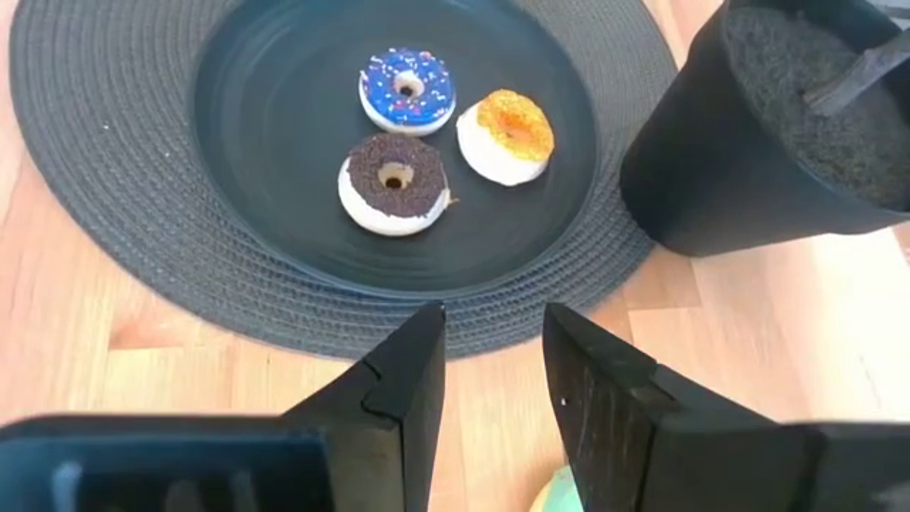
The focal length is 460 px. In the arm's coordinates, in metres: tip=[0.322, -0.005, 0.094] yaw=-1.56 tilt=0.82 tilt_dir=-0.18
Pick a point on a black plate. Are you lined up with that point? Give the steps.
Black plate: pixel (256, 128)
Spot straight below the gripper: (431, 400)
Gap right in the image: about -0.091 m
Gap up in the image: about 0.120 m
Image right, in the arm's axes = (cos(yaw), sin(yaw)) = (cos(-1.56), sin(-1.56)) = (0.011, -1.000)
Image up, in the arm's axes = (-sin(yaw), cos(yaw)) = (1.000, 0.011)
Move = gap right * image right + gap up * image up = -0.091 * (0.011, -1.000) + 0.120 * (1.000, 0.011) = (0.119, 0.092) m
Goal = tip + move = (0.322, -0.005) + (0.119, 0.092) = (0.441, 0.087) m
Distance to move = sqrt(0.119^2 + 0.092^2) = 0.150 m
Lined up (within 0.02 m)? 0.150 >= 0.02, so no
